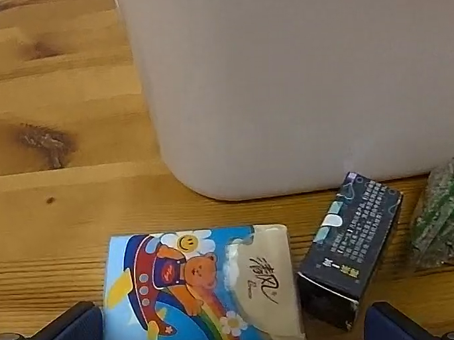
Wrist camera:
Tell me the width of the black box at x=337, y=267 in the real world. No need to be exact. About 2 cm.
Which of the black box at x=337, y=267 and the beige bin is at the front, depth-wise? The nearer one is the beige bin.
